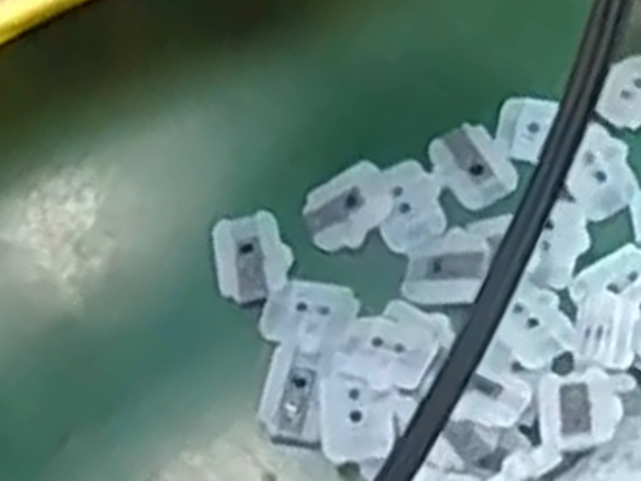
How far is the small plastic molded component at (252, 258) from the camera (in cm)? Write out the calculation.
Endpoints: (256, 211), (255, 303)
Real size: about 2.2 cm
Size in pixels = sqrt((256 - 255)^2 + (303 - 211)^2) = 92 px
Focal length: about 1320 px
Distance = focal length * real size / size in pixels = 1320 * 2.2 / 92 = 31.6 cm
